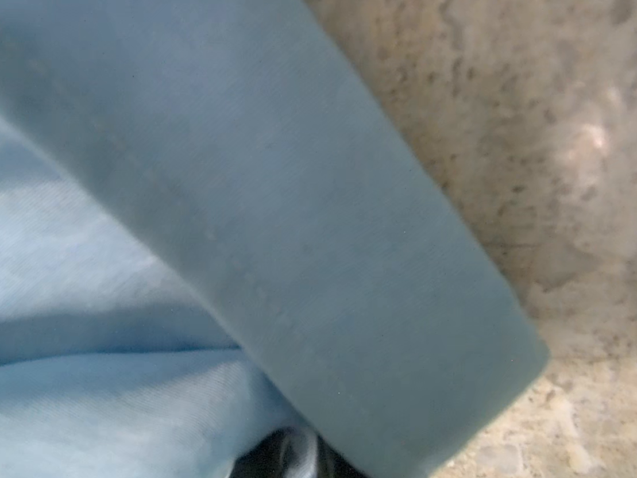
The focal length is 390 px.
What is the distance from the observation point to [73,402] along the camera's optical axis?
0.290 ft

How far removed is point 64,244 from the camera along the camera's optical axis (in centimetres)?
7.3

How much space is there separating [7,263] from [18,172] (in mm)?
22

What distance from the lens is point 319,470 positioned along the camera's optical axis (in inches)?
3.16

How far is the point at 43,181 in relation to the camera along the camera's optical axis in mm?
67

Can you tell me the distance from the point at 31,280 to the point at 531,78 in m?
0.097

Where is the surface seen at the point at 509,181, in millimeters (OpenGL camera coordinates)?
(29, 9, -62)

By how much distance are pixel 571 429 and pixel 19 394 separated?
124mm

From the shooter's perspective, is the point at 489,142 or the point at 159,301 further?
the point at 159,301

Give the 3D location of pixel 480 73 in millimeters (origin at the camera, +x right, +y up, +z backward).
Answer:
(22, 22, -53)

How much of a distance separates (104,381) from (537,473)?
0.337 ft

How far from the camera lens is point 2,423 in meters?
0.093

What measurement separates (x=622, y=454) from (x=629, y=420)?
0.011 meters

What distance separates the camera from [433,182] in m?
0.064

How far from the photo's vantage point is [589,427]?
0.089m

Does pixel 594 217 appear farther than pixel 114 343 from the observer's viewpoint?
No

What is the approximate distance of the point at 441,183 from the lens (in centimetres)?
6.4

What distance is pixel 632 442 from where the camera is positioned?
0.089 m

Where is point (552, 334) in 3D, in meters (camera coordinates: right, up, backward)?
(0.043, -0.016, -0.077)

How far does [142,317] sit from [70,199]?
0.089ft

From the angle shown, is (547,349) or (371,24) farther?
(547,349)
